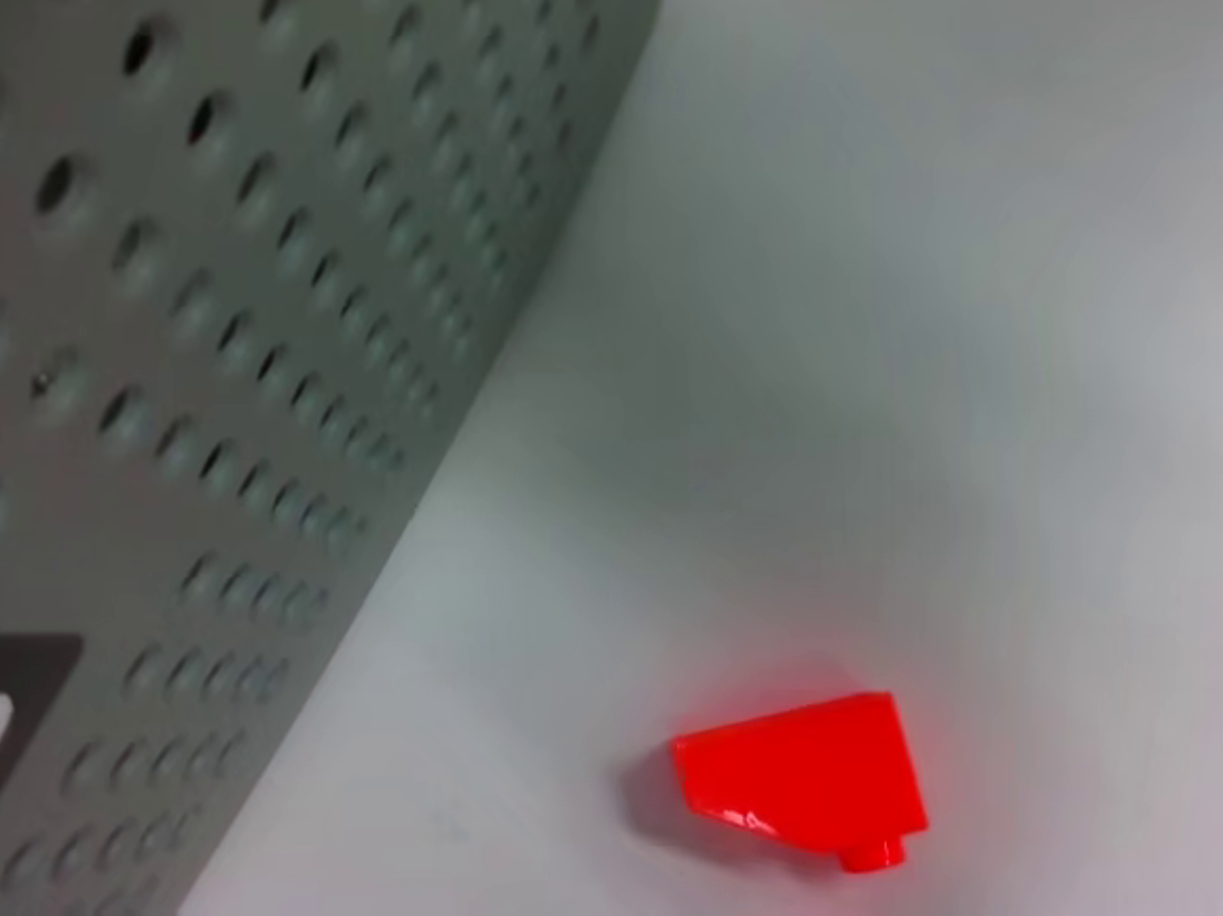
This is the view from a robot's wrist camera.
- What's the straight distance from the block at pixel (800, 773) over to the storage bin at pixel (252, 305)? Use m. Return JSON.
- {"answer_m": 0.11}
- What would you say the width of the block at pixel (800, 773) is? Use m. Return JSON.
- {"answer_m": 0.02}
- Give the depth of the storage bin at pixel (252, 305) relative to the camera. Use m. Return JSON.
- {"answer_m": 0.11}
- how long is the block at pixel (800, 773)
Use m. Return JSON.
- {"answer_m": 0.03}
